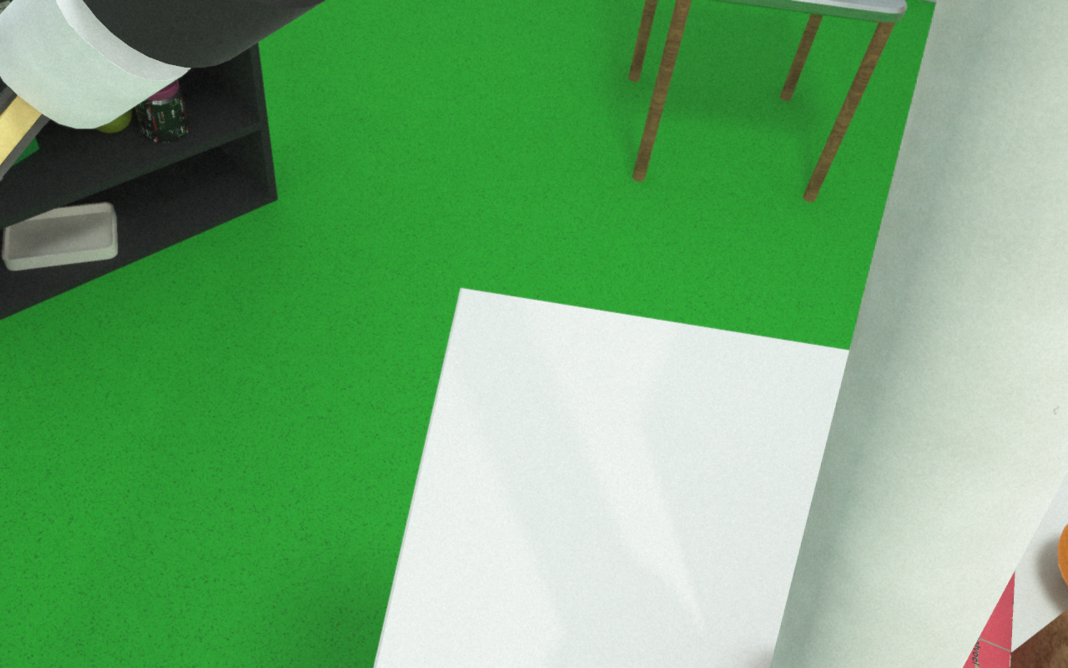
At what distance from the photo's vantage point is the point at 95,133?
158.8 cm

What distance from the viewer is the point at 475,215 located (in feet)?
6.074

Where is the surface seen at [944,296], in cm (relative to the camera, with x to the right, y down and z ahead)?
(7.1, -0.7, 15.9)

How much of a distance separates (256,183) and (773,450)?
4.556 ft

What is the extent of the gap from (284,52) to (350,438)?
1.107 meters

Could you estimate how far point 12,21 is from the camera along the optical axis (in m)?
0.301

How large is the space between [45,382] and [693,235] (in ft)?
4.014

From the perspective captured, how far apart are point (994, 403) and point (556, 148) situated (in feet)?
6.258

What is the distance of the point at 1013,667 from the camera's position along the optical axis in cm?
46.4

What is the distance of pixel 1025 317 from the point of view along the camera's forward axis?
0.500 feet

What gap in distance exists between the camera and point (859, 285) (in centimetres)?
184.5

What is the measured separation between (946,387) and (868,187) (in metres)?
2.039

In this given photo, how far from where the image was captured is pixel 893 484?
192 millimetres

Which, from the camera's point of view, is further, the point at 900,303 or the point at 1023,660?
the point at 1023,660

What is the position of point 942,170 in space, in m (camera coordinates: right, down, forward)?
(0.066, -0.027, 0.149)

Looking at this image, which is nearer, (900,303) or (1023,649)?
(900,303)

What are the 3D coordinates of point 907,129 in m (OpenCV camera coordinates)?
(0.067, -0.037, 0.164)

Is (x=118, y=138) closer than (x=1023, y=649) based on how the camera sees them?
No

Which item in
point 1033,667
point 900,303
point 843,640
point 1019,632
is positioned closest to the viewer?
point 900,303

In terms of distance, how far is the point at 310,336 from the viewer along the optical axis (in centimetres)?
159.8

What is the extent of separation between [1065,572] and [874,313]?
0.561 meters

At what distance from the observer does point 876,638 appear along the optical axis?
0.225 metres

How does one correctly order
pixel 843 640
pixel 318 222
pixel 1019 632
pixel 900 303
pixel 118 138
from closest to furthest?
pixel 900 303
pixel 843 640
pixel 1019 632
pixel 118 138
pixel 318 222
